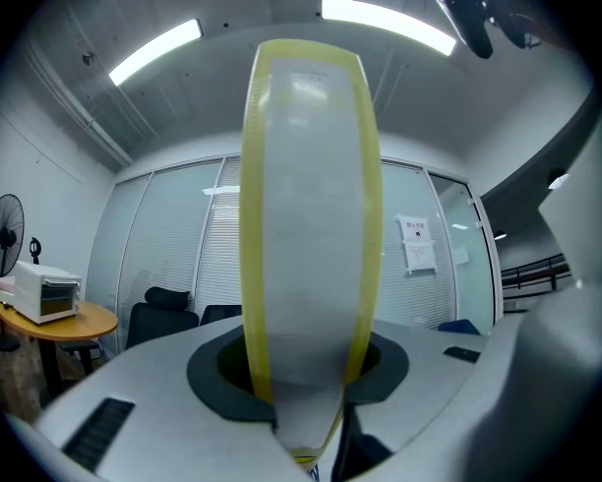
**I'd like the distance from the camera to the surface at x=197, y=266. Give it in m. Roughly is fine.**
Approximately 0.96 metres

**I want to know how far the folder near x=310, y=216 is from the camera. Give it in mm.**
Approximately 58 millimetres

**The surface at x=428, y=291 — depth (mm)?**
Approximately 961 millimetres

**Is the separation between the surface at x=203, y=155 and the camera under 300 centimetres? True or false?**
True

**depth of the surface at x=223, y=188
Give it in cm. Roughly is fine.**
Approximately 119 centimetres

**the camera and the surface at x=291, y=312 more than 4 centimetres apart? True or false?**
True

